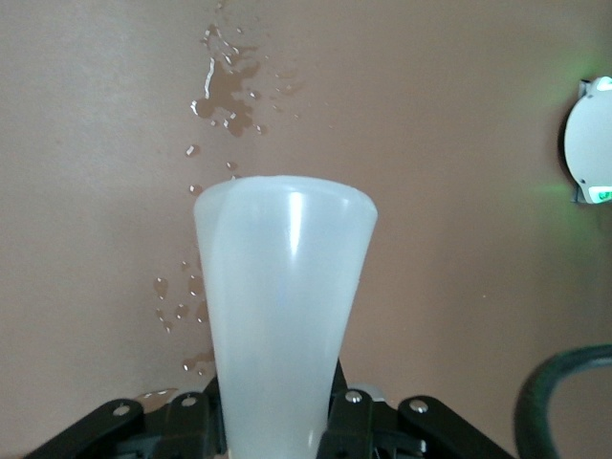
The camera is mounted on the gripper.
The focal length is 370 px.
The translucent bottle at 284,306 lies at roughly 11 cm from the camera.
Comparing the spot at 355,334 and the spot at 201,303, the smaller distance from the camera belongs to the spot at 201,303.
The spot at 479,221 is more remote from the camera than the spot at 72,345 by 17 cm.
